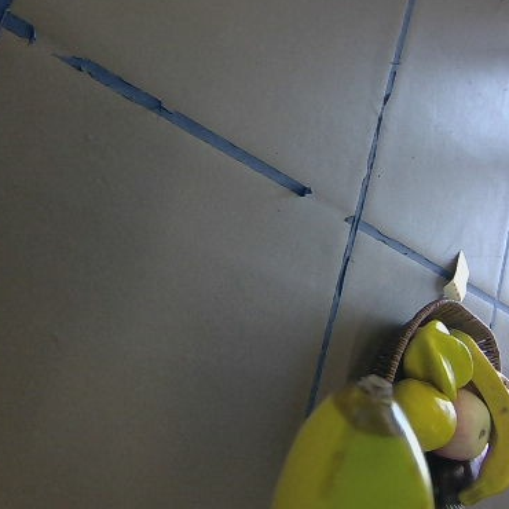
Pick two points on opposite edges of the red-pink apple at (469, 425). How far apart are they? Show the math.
Actual size ≈ 7.0 cm
Endpoints: (457, 459), (479, 398)
Size in the image = √((479 − 457)² + (459 − 398)²) = 65 px
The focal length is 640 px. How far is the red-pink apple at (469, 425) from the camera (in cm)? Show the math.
Depth = focal length × actual size ÷ size in the image = 640 × 7.0 ÷ 65 = 68.9 cm
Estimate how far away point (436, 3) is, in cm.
73.8
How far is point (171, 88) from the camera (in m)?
0.450
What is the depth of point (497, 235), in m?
0.913
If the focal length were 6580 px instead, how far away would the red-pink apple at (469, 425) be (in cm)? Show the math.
Depth = focal length × actual size ÷ size in the image = 6580 × 7.0 ÷ 65 = 708.6 cm
